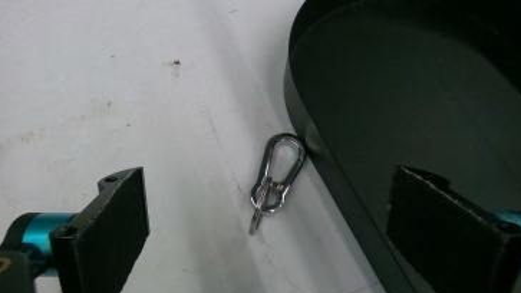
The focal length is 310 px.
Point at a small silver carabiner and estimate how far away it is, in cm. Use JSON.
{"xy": [279, 187], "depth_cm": 16.9}
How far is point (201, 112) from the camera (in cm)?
19.0
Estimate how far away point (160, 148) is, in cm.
18.2
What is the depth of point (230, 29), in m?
0.209
